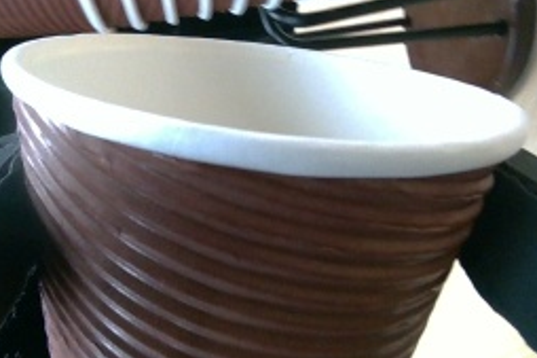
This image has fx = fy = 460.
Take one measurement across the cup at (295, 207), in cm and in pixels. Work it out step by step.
Real size ≈ 6.8 cm
Edges: (34, 207), (480, 207)
Size in pixels = 480 − 34 = 446 px
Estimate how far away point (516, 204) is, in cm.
7.1
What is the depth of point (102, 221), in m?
0.06
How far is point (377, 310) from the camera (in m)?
0.06
